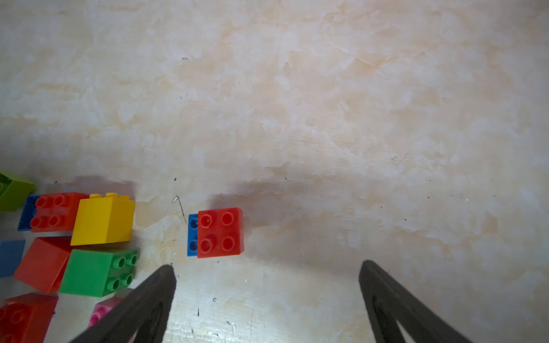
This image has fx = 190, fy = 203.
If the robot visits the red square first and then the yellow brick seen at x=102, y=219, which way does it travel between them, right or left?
left
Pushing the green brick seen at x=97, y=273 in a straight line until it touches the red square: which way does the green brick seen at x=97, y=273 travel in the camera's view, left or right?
right
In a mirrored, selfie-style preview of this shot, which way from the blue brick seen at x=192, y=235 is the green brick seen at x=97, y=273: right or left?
right
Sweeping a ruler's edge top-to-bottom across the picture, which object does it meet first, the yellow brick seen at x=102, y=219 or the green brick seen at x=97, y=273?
the yellow brick
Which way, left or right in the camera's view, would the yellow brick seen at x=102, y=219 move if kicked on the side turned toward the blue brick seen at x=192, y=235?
left
